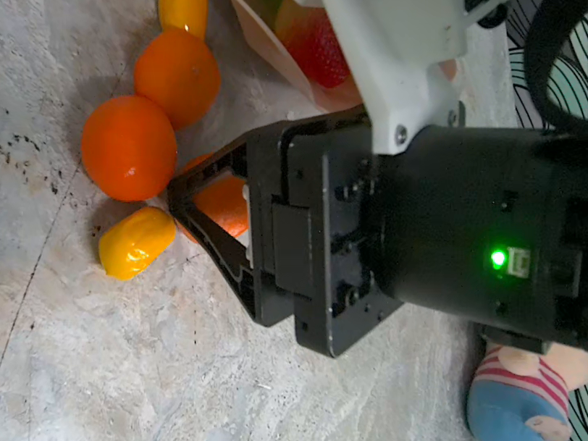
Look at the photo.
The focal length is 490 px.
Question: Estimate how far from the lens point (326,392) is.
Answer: About 32.5 cm.

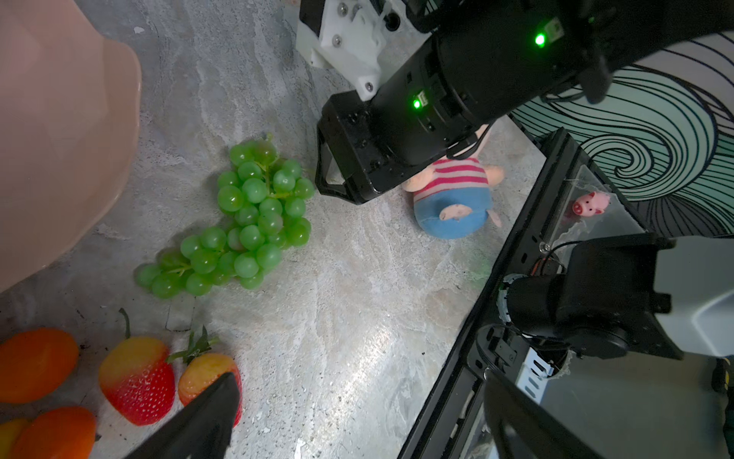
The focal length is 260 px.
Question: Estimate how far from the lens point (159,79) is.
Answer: About 25.3 cm.

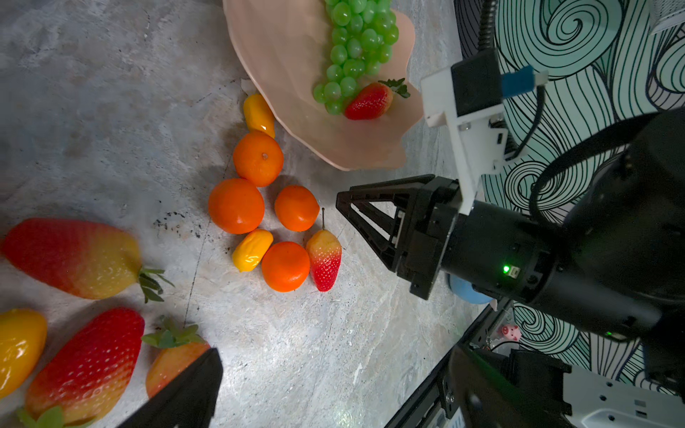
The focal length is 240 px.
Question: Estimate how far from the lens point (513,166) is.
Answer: About 60.4 cm.

